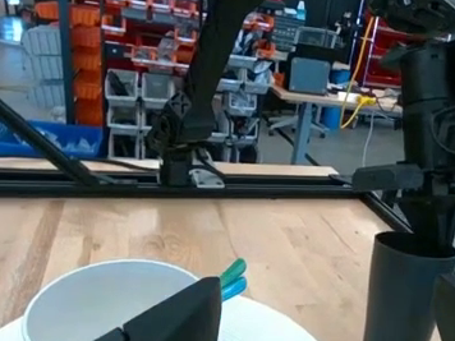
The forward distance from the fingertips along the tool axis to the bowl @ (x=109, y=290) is 24.9 centimetres.
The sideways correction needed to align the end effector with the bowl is 17.9 centimetres to the left.
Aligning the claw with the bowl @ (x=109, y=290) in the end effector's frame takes 17.9 centimetres to the left and 14.5 centimetres down.
